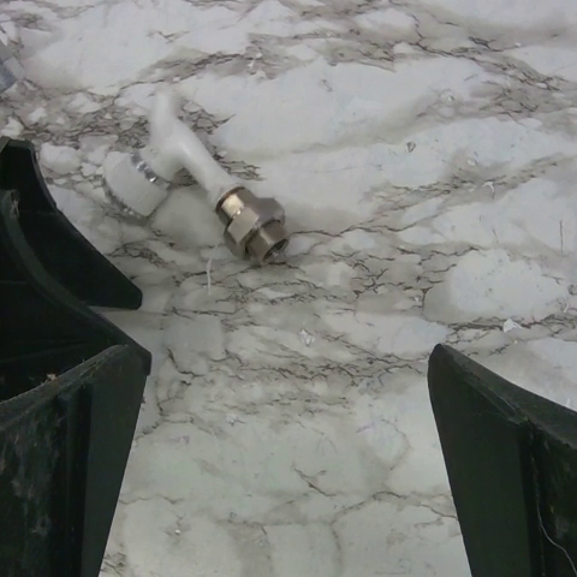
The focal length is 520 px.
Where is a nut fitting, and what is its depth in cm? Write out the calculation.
Pixel: (250, 215)
Edge pixels: (215, 211), (286, 239)
Size in the image = √((286 - 215)² + (239 - 211)²) = 76 px
Real size ≈ 4.9 cm
Depth = focal length × real size / size in the image = 520 × 4.9 / 76 = 33.5 cm
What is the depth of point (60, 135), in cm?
40.7
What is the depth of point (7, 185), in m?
0.293
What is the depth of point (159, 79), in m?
0.402
